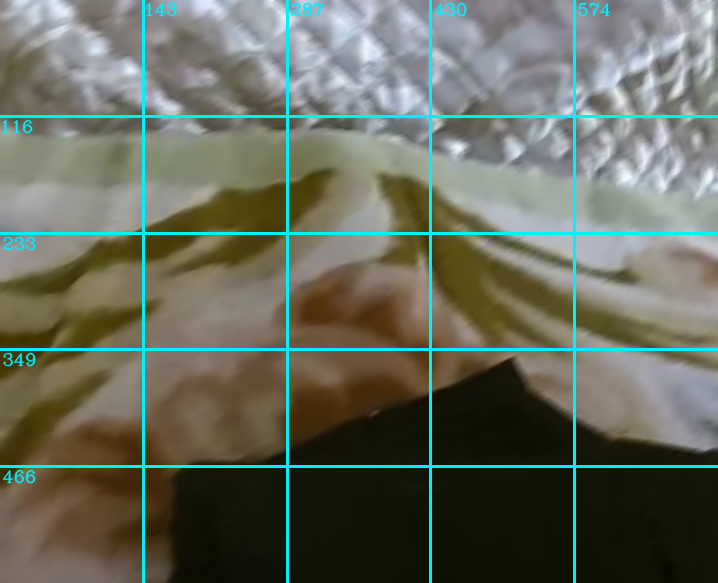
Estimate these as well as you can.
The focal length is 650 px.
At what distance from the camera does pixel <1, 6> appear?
348 millimeters
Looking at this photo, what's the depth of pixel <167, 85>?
406 millimeters
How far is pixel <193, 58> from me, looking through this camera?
402 millimeters
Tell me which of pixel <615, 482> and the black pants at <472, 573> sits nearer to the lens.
the black pants at <472, 573>
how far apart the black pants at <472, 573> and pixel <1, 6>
419 millimeters
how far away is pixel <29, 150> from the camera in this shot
356 millimeters
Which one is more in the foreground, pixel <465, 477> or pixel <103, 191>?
pixel <465, 477>
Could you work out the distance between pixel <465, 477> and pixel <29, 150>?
328 millimeters
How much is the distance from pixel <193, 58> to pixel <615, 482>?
360 millimeters
